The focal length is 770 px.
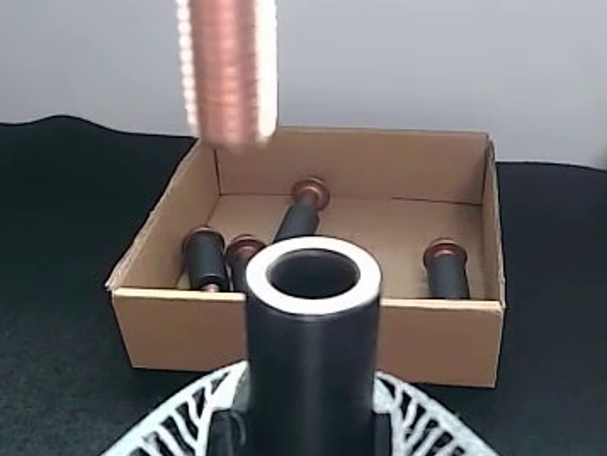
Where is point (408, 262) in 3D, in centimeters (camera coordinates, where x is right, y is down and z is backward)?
(5.3, 1.7, -38.4)

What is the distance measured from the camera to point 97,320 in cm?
36.9

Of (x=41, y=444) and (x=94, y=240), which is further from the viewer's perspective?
(x=94, y=240)

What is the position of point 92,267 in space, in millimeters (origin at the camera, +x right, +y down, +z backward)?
(-109, 21, -404)

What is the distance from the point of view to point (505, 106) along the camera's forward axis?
1.480ft

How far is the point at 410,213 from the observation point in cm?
42.1

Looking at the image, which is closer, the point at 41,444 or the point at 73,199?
the point at 41,444

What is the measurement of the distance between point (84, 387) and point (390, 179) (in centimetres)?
19.8

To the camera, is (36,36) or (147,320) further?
(36,36)

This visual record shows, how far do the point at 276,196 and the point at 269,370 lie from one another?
13.52 inches

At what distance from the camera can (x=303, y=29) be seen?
0.457m

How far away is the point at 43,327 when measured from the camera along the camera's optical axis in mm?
364

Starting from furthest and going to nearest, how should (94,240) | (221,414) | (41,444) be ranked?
(94,240) > (41,444) > (221,414)

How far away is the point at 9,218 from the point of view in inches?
17.70

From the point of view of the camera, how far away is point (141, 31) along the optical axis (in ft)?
1.592

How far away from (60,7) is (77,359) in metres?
0.248

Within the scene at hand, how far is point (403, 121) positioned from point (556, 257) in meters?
0.131

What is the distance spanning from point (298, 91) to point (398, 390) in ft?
1.234

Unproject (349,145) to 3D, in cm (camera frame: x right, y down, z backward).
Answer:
(2.5, -4.5, -42.6)

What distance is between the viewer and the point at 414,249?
39.4 cm

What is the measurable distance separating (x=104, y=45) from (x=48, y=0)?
41mm

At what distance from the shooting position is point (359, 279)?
0.342 feet

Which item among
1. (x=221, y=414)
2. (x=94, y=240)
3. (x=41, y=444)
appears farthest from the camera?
(x=94, y=240)
